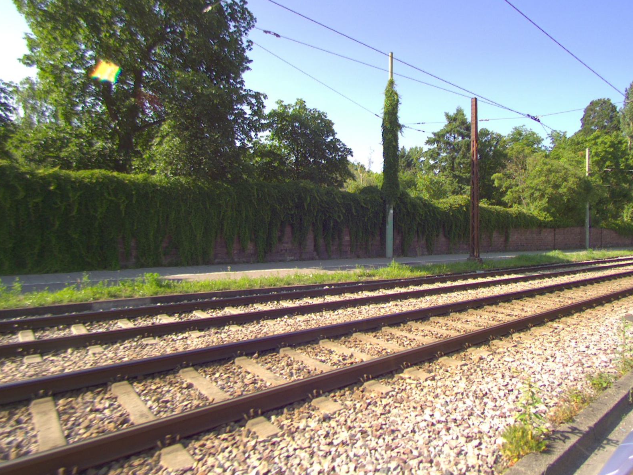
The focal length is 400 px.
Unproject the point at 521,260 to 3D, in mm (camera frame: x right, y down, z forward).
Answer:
(10223, 1081, 19458)

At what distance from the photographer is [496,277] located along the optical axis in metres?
14.0

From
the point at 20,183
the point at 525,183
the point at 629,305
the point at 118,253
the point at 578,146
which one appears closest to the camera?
the point at 629,305

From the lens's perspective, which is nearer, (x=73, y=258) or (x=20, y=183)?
(x=20, y=183)

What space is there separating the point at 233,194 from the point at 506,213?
72.0 feet

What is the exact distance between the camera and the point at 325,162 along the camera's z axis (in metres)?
22.7

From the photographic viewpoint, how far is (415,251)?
888 inches

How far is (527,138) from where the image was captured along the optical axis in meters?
61.4

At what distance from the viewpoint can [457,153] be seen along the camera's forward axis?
5906cm

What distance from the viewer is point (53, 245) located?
11468mm

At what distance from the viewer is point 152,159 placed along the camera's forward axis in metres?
13.5

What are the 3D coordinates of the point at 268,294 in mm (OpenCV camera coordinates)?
(-1038, 1189, 8659)

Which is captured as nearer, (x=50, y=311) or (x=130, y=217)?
(x=50, y=311)

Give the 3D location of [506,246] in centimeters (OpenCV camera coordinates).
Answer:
(1450, 65, 2978)

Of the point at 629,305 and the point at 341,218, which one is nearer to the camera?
the point at 629,305

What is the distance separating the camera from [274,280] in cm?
1048

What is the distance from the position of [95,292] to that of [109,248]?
5071mm

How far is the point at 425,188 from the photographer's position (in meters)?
31.1

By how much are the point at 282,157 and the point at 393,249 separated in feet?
25.1

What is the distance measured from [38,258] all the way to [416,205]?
56.4 feet

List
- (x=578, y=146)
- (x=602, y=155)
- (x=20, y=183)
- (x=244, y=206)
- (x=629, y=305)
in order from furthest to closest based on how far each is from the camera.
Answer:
(x=578, y=146)
(x=602, y=155)
(x=244, y=206)
(x=20, y=183)
(x=629, y=305)

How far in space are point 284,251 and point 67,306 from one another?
10.2 meters

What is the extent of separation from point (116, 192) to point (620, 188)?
53.7 metres
